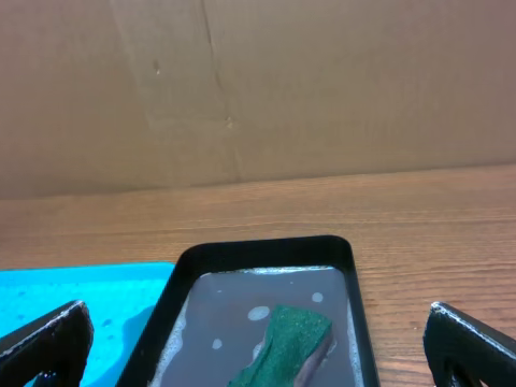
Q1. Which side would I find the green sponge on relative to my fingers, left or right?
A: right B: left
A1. A

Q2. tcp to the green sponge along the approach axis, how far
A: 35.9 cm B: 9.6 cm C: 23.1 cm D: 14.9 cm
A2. D

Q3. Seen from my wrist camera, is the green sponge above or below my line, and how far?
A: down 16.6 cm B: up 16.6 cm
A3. A

